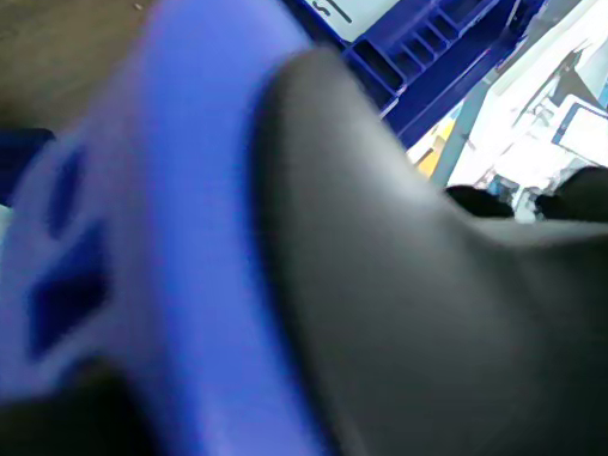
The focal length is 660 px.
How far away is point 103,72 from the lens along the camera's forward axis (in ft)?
1.387

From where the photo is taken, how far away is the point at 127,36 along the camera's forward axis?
0.404 metres

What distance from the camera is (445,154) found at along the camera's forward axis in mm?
669

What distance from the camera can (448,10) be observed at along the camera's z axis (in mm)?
343

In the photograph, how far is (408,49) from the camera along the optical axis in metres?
0.343

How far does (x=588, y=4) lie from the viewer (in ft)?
2.609

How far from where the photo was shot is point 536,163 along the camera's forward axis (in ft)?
2.237

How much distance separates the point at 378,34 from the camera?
0.339 metres
